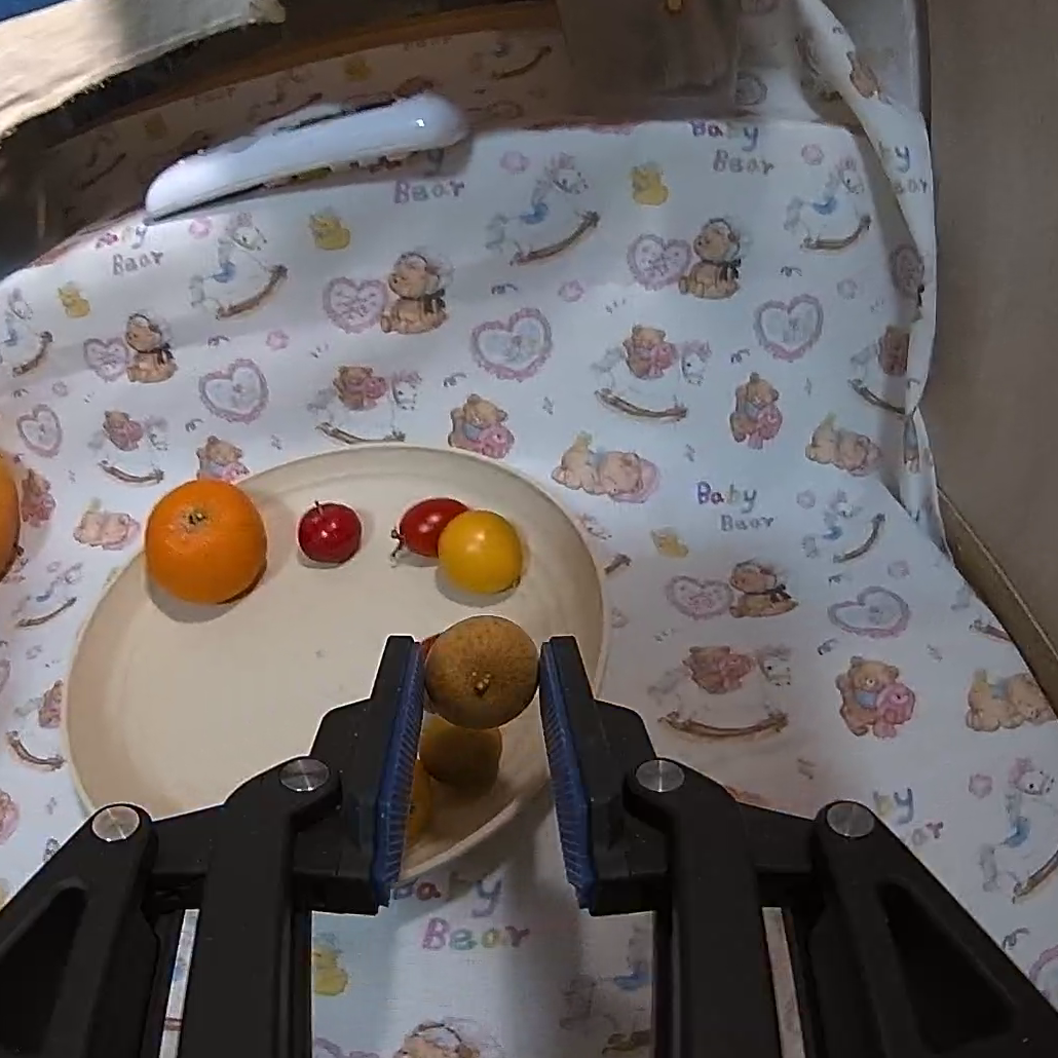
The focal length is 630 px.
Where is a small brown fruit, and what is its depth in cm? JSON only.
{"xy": [482, 674], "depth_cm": 12.1}
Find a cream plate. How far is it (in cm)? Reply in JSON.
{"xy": [192, 703], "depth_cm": 20.0}
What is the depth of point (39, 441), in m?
0.295
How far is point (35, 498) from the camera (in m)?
0.307
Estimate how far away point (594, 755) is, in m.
0.086
